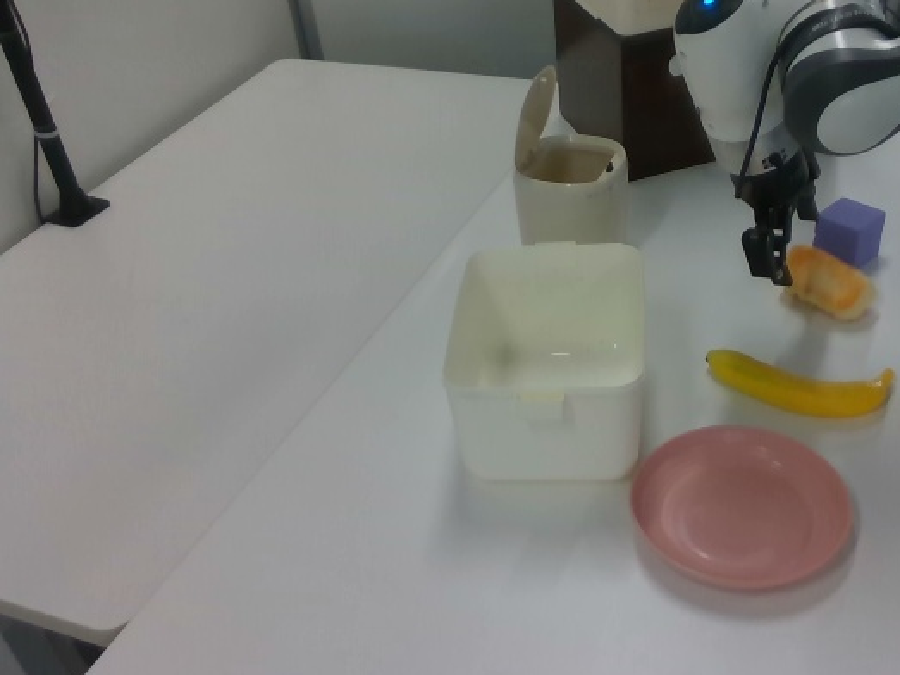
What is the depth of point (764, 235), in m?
1.051
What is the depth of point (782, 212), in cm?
107.9
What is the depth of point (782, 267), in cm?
109.9
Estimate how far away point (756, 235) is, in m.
1.056
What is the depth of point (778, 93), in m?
0.960
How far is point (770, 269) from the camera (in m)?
1.078
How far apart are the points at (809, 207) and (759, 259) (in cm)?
12.6
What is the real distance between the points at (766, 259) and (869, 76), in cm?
27.1
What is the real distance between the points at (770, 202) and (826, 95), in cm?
21.5
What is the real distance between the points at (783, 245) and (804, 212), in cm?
10.1
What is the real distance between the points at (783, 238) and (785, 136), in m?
0.134
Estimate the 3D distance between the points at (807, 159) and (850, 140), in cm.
25.5
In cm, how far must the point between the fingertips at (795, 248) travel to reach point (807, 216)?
4.3
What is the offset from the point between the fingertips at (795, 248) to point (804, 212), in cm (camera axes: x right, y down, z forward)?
1.2, -4.1, 1.2
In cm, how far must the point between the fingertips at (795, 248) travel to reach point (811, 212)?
4.5
